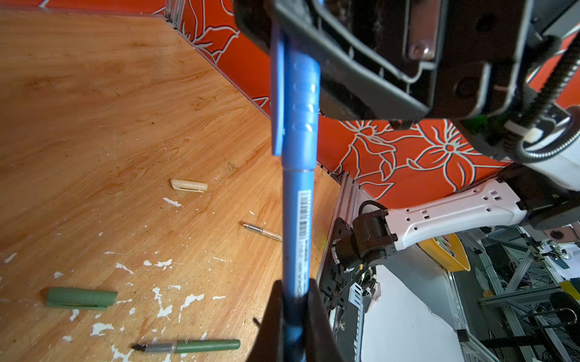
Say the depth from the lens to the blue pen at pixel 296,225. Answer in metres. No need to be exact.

Its depth is about 0.07m.

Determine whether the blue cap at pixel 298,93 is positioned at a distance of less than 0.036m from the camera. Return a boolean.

false

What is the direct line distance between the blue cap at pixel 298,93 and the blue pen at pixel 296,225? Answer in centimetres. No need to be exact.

Roughly 4cm in a straight line.

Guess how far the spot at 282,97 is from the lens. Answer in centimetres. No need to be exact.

It's 7cm away.

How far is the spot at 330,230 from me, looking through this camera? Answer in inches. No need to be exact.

Roughly 20in from the viewpoint.

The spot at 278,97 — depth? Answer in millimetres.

Looks like 68mm.

